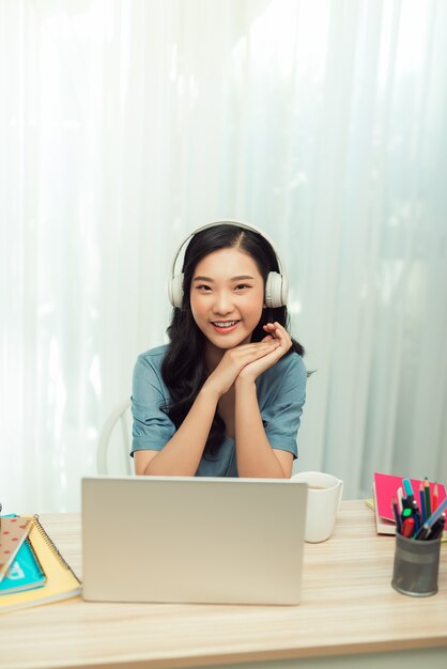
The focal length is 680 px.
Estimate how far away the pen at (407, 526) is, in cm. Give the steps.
Edge pixels: (410, 516), (408, 537)
Actual size across the view ≈ 3.1 cm
Apparent size = √((410 - 408)² + (537 - 516)²) = 21 px
Depth = focal length × actual size / apparent size = 680 × 3.1 / 21 = 100.4 cm
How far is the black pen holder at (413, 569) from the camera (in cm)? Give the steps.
Edge pixels: (415, 539), (415, 596)
Actual size across the view ≈ 8.2 cm
Apparent size = 596 - 539 = 57 px
Depth = focal length × actual size / apparent size = 680 × 8.2 / 57 = 97.8 cm
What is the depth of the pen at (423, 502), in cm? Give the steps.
Edge pixels: (421, 482), (424, 522)
Actual size across the view ≈ 5.8 cm
Apparent size = √((424 - 421)² + (522 - 482)²) = 40 px
Depth = focal length × actual size / apparent size = 680 × 5.8 / 40 = 98.6 cm
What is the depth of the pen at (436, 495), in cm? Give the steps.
Edge pixels: (434, 483), (434, 511)
Actual size across the view ≈ 4.1 cm
Apparent size = 511 - 483 = 28 px
Depth = focal length × actual size / apparent size = 680 × 4.1 / 28 = 99.6 cm
